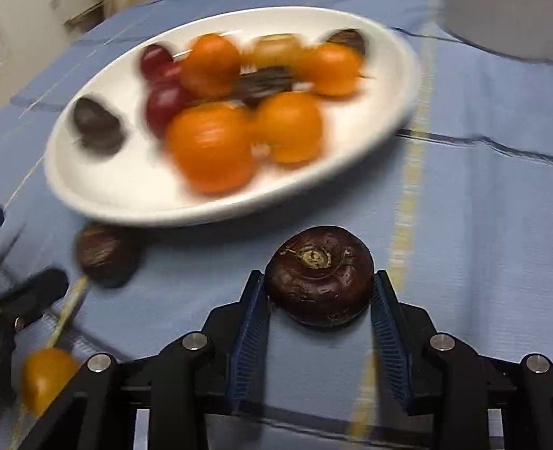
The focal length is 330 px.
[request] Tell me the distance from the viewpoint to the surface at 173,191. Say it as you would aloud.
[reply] one hundred seventy-six millimetres
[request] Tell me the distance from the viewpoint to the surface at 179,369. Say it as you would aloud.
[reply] seventy-two millimetres
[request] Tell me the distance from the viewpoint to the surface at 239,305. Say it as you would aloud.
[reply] one hundred three millimetres
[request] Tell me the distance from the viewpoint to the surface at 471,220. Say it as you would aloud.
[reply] one hundred forty-three millimetres
